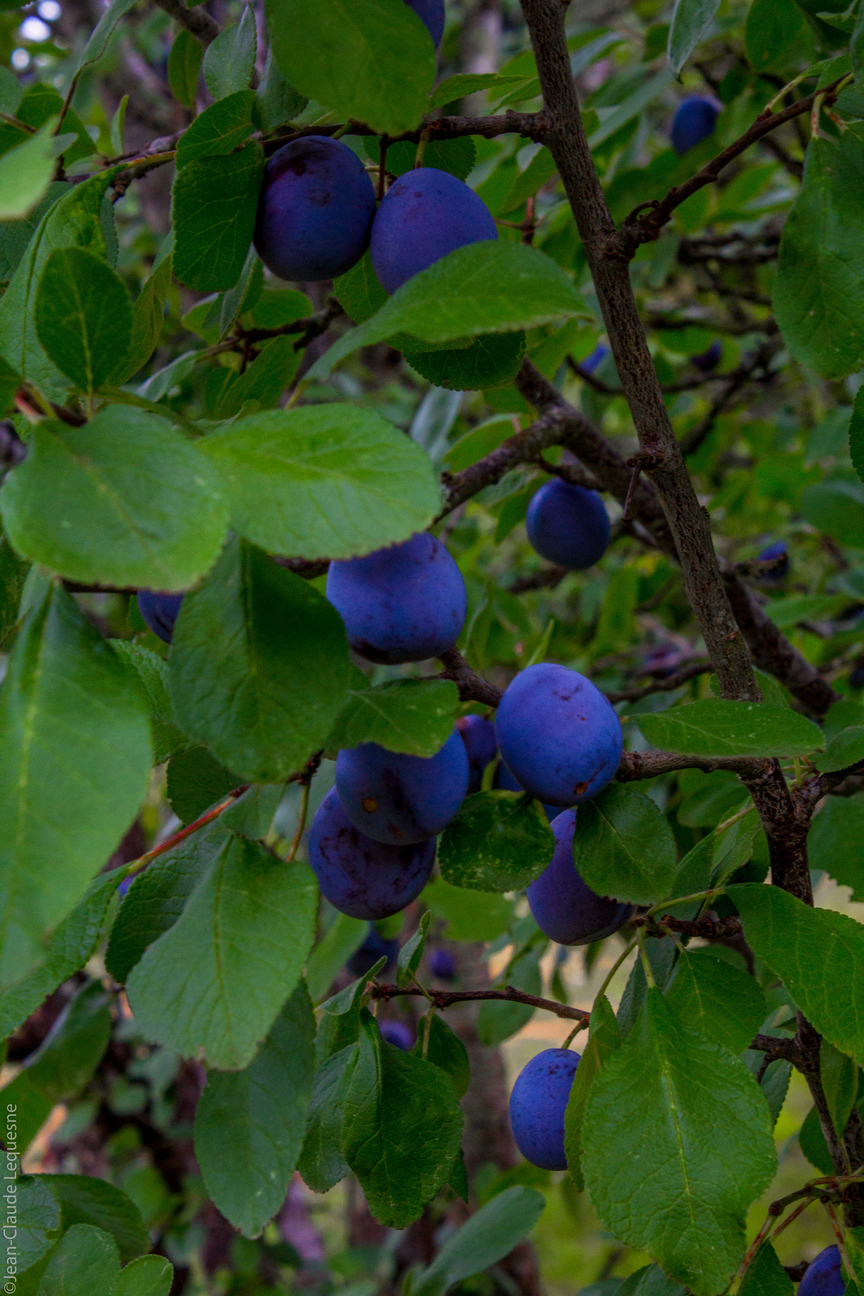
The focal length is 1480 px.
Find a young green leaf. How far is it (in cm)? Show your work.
Position in the image: (468, 300)
Edge pixels: (310, 370), (564, 274)
Size in pixels = √((564 - 310)² + (370 - 274)²) = 272 px
True size ≈ 4.8 cm
Depth = focal length × true size / size in pixels = 1480 × 4.8 / 272 = 26.1 cm
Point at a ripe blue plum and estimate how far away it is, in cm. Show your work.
Position in the image: (314, 210)
Edge pixels: (302, 280), (325, 136)
Size in pixels = √((325 - 302)² + (280 - 136)²) = 146 px
True size ≈ 3.2 cm
Depth = focal length × true size / size in pixels = 1480 × 3.2 / 146 = 32.4 cm
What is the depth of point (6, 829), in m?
0.23
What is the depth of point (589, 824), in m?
0.33
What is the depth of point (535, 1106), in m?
0.37
